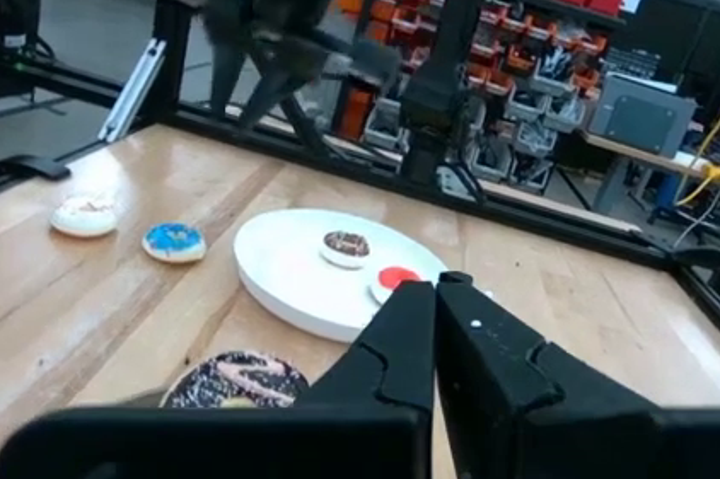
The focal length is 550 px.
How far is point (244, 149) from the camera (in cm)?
71.5
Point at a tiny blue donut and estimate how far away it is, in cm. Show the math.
Pixel: (176, 246)
Edges: (144, 242), (205, 242)
Apparent size = 205 − 144 = 61 px
Physical size ≈ 4.7 cm
Distance from the camera = focal length × physical size ÷ apparent size = 550 × 4.7 ÷ 61 = 42.4 cm
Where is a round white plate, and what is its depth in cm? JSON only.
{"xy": [313, 292], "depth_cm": 43.4}
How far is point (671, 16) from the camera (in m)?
3.550
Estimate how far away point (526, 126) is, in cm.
217.4
